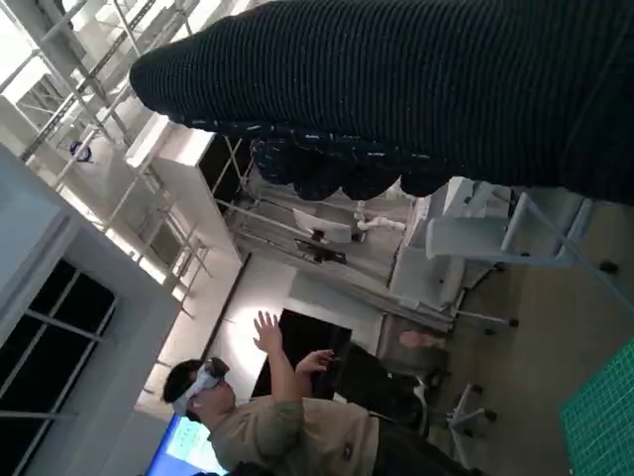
depth difference (the surface at (390, 248) farther than the surface at (357, 400)) (meters) = 2.17
camera depth of the surface at (376, 384) (meters) = 2.67
the surface at (248, 296) observed depth (meters) = 4.76
camera depth of the surface at (272, 305) (meters) = 4.71
camera-to-surface at (240, 317) distance (meters) = 4.64
the surface at (236, 345) depth (from camera) (meters) = 4.51
